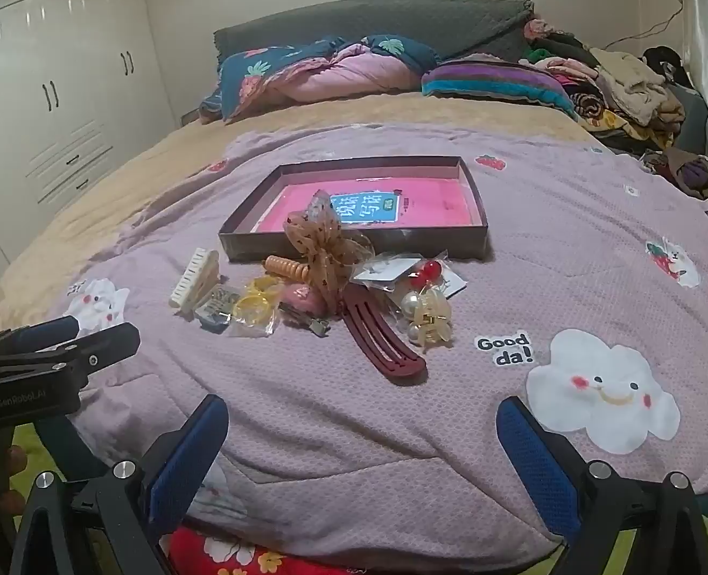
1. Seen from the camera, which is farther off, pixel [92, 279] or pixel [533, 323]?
pixel [92, 279]
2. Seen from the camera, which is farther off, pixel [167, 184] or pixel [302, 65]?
pixel [302, 65]
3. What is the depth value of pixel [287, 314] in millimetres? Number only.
296
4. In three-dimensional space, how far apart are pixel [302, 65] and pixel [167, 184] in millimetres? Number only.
839
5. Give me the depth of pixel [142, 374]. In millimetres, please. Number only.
268
